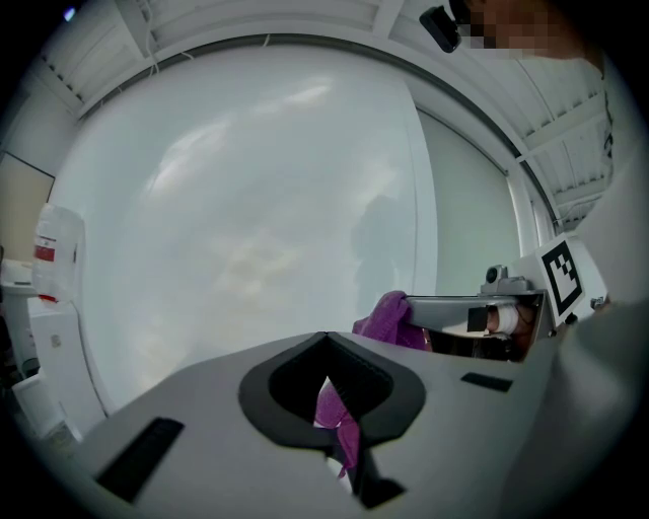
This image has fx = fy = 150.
Is the point at [293, 216] nearer to the camera than the point at [412, 320], or the other way round?
The point at [412, 320]
Along the camera's optical axis, how much farther is the point at [226, 172] than the point at [441, 324]?
Roughly 10.3 inches
I want to know how far the point at [237, 347] is from the point at [224, 195].
Roughly 15.7 inches
Quick one: depth of the point at [271, 255]?
Roughly 13.9 inches
Depth of the point at [237, 347] from the viewer?
Roughly 12.5 inches
How far off is the point at [224, 195] from whoever took this picture?
Roughly 13.9 inches
